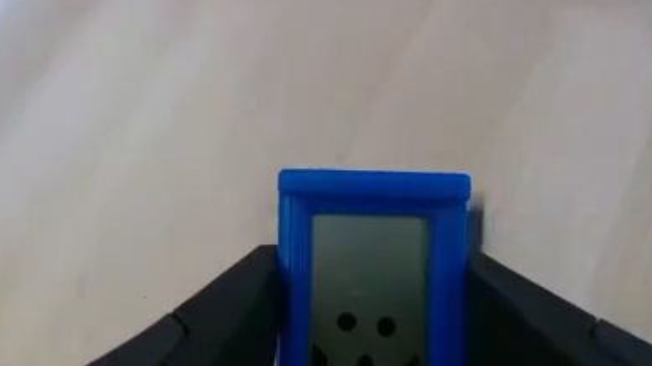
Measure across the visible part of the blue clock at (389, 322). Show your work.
Actual size ≈ 3.1 cm
Endpoints: (284, 321), (461, 324)
Size in pixels = √((461 − 284)² + (324 − 321)²) = 177 px
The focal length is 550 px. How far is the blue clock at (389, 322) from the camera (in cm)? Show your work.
Depth = focal length × actual size / size in pixels = 550 × 3.1 / 177 = 9.6 cm
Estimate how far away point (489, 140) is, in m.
0.20
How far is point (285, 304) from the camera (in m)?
0.10
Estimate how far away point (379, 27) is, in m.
0.23
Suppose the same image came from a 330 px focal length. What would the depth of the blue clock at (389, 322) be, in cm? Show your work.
Depth = focal length × actual size / size in pixels = 330 × 3.1 / 177 = 5.8 cm
